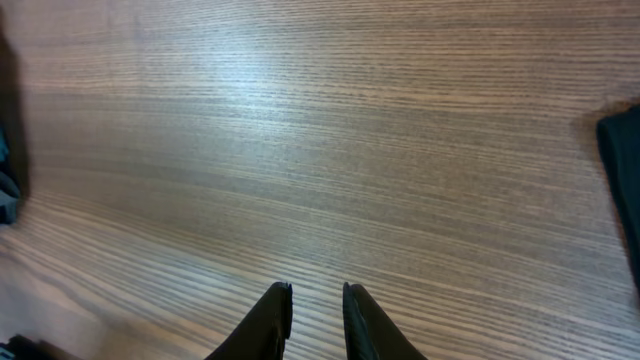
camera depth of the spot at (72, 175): 368mm.
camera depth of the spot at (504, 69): 196mm.
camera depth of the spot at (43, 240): 407mm.
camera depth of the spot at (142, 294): 347mm.
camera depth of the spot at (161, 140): 309mm.
